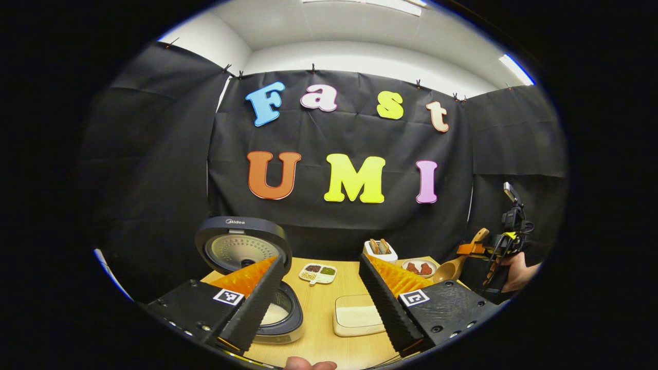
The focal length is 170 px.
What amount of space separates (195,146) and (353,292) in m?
1.114

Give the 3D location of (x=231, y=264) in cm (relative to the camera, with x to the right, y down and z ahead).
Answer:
(-24.7, 23.1, 32.2)

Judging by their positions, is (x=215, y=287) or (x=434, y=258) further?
(x=434, y=258)

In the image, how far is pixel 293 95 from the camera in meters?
0.858

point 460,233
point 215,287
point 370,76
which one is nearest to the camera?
point 215,287

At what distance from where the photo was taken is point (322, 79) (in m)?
0.854

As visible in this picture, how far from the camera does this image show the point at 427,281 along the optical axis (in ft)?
0.261

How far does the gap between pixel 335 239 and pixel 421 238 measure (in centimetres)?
50.3

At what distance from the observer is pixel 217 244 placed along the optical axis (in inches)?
10.74

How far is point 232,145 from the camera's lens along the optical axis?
82.0cm

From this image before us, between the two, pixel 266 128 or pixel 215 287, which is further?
pixel 266 128

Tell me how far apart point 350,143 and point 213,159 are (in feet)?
2.675

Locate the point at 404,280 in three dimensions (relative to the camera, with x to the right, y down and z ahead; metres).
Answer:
(0.054, 0.077, 0.088)

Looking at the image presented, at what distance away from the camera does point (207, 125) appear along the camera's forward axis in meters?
0.726

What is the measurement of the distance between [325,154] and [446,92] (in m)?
1.113

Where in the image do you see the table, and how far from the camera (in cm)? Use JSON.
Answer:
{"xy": [321, 308], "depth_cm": 38.8}

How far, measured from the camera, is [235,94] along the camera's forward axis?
0.816 m

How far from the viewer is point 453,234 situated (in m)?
0.728
